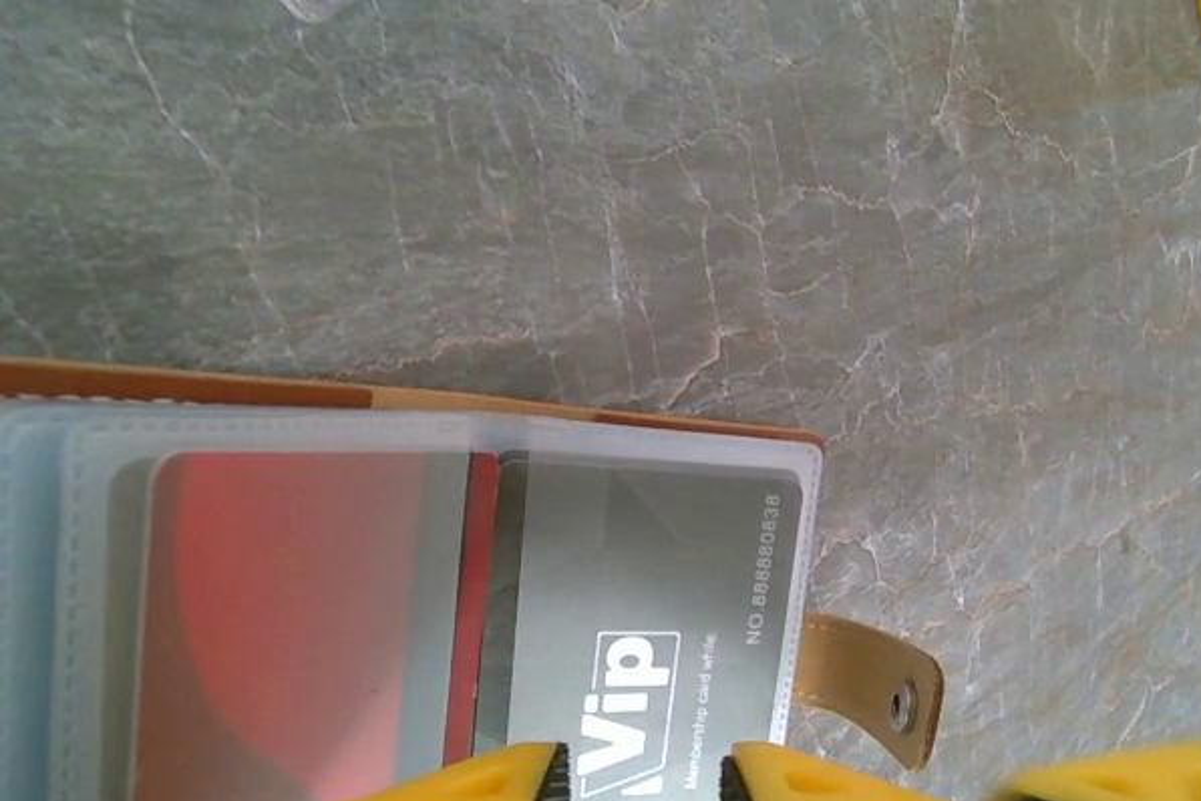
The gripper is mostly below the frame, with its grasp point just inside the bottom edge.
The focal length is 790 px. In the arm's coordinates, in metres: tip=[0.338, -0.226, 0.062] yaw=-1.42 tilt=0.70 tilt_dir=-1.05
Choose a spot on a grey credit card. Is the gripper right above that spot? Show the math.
Grey credit card: pixel (640, 582)
Spot straight below the gripper: (498, 672)
Gap right in the image ≈ 0.025 m
Gap up in the image ≈ 0.010 m
Image right, in the arm's axes = (cos(yaw), sin(yaw)) = (cos(-1.42), sin(-1.42)) = (0.150, -0.989)
Image up, in the arm's axes = (-sin(yaw), cos(yaw)) = (0.989, 0.150)
Move = gap right × image right + gap up × image up = 0.025 × (0.150, -0.989) + 0.010 × (0.989, 0.150) = (0.014, -0.023) m
Target = tip + move = (0.338, -0.226) + (0.014, -0.023) = (0.352, -0.249) m
Length of the move = √(0.014² + (-0.023)²) = 0.027 m
Lined up (within 0.02 m)? 0.027 ≥ 0.02, so no
